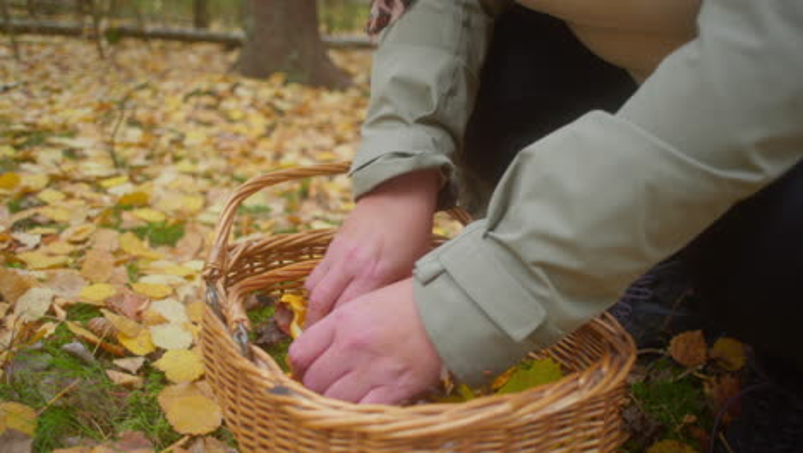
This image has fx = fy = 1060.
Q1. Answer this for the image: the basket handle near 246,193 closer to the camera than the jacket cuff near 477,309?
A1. No.

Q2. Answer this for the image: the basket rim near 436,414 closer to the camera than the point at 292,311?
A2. Yes.

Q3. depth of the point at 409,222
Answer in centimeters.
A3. Around 111.0 centimeters.

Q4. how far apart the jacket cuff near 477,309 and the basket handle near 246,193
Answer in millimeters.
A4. Around 369 millimeters.

